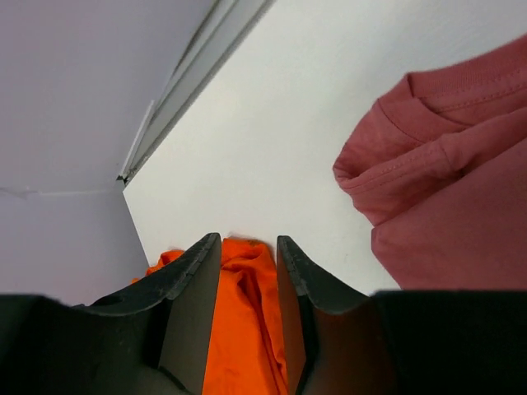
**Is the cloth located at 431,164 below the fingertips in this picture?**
no

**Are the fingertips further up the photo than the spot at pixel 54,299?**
yes

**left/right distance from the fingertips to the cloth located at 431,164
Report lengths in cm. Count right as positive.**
+9.3

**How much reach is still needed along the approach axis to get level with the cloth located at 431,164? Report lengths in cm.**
3.8

